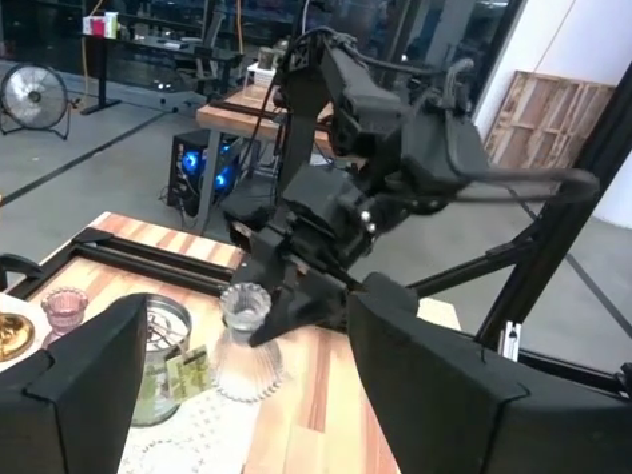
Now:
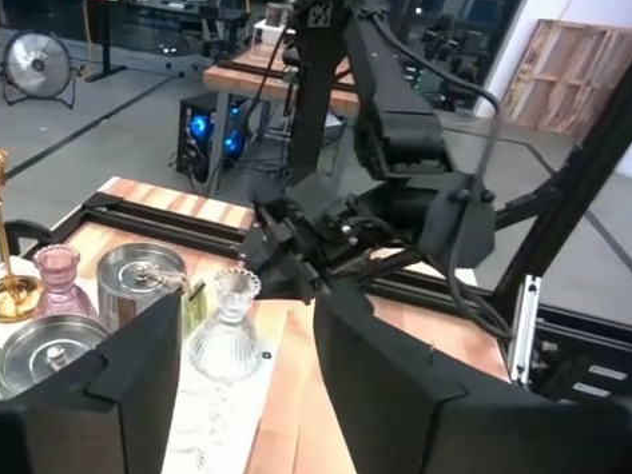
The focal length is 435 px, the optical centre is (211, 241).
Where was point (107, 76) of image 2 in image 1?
[102, 110]
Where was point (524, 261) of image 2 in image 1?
[504, 308]
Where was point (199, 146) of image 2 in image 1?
[190, 180]
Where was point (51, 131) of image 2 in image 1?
[44, 161]
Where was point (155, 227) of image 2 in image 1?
[144, 264]
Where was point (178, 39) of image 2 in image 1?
[173, 76]
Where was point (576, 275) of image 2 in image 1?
[559, 317]
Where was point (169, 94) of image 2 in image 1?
[162, 128]
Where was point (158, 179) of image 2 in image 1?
[148, 215]
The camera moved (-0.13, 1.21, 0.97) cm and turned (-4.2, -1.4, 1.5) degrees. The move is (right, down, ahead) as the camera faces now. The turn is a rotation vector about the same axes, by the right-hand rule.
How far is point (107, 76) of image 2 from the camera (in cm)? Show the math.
Same point in image 1: (102, 110)
Lens distortion: small
With the camera's turn undone = (102, 110) rotated by (4.2, 1.4, -1.5) degrees = (107, 78)
Disparity in y = 78 - 76 = 2 px, too small to triangulate
Depth by eye ~ 515.6 cm
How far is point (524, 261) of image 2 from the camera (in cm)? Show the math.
Same point in image 1: (504, 308)
Lens distortion: small
With the camera's turn undone = (504, 308) rotated by (4.2, 1.4, -1.5) degrees = (519, 269)
Disparity in y = 269 - 261 = 8 px, too small to triangulate
Depth by eye ~ 66.0 cm
